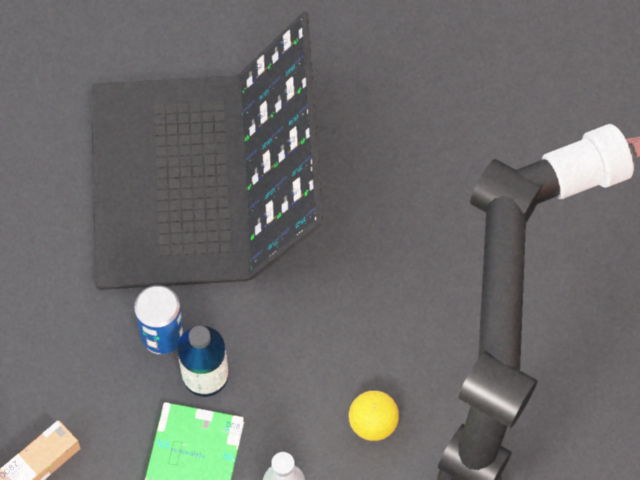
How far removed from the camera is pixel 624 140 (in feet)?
9.488

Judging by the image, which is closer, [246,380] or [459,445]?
[459,445]

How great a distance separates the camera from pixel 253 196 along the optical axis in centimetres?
317.8

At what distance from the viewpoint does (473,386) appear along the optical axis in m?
2.683

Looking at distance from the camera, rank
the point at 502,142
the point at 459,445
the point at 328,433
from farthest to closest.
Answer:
the point at 502,142 > the point at 328,433 > the point at 459,445

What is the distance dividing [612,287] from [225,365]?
61.4 cm

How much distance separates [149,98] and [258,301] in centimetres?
38.9

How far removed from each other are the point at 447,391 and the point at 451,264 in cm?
20.9

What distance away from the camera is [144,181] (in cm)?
321.8

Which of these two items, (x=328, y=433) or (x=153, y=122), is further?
(x=153, y=122)

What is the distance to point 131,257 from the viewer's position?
316.5 cm

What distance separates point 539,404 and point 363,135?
1.714 feet

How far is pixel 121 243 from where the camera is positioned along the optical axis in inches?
124.99

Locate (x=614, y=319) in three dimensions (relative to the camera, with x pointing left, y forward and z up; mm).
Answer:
(-451, 3135, -122)

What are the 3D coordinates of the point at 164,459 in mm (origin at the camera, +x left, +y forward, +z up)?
(230, 3024, -324)

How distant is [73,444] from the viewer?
3015mm

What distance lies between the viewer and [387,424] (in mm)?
3007
